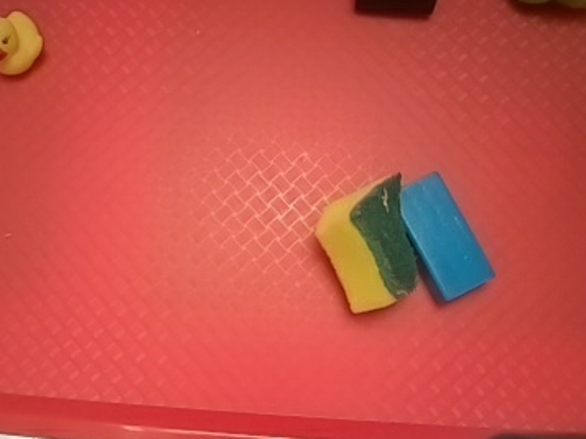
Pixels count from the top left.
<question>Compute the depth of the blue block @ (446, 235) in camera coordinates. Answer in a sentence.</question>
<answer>I'd estimate 10.8 inches.</answer>
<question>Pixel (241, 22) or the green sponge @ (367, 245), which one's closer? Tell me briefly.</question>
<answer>The green sponge @ (367, 245), by the look of it.</answer>
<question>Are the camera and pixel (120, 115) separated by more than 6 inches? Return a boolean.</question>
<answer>true</answer>
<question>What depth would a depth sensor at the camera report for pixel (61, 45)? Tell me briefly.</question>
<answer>Looks like 12.1 inches.</answer>
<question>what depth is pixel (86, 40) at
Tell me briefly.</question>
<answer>Looks like 12.1 inches.</answer>
